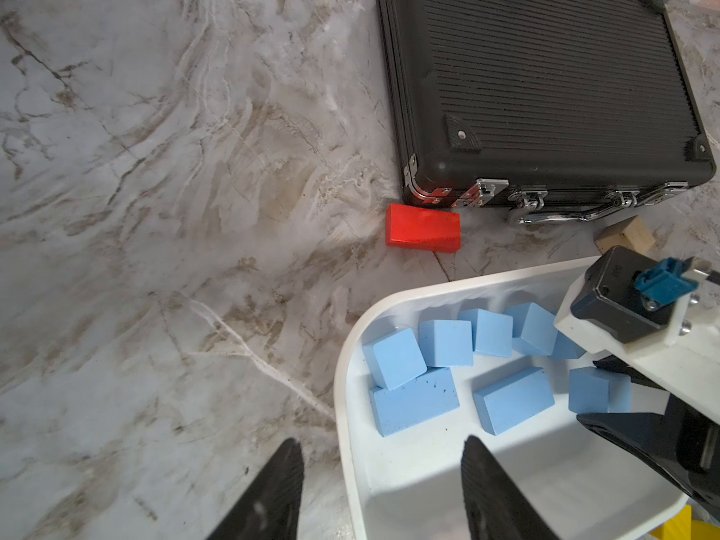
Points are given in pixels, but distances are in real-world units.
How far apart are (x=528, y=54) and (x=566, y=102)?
47mm

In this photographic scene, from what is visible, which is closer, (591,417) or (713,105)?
(591,417)

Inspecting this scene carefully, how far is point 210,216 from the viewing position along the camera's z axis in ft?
0.730

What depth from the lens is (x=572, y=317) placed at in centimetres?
14.7

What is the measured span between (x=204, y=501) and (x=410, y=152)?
9.95 inches

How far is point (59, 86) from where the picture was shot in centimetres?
22.2

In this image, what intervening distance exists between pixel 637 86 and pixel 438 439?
33.8 centimetres

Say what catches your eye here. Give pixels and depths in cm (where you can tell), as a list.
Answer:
- white tray [344, 373]
- red block [423, 229]: 23.6 cm

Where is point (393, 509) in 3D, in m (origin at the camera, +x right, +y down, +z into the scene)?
(0.024, 0.152, 0.200)

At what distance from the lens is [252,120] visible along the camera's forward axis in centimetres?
24.3

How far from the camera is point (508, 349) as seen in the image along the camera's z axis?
0.213 m

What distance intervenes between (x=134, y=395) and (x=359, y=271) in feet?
0.518

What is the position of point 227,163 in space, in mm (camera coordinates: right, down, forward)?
(-96, -73, 233)

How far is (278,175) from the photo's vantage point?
0.238 m

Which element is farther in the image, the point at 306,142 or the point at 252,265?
the point at 306,142

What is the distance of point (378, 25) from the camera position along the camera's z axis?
288 mm

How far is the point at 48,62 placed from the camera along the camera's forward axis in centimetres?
22.4
